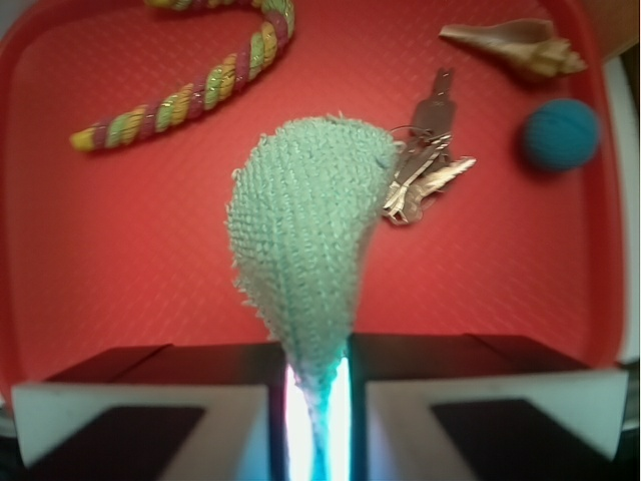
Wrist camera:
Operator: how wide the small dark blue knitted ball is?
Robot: 4.3 centimetres
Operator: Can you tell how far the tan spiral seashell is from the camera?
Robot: 19.0 centimetres
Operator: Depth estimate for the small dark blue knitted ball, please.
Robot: 17.4 centimetres
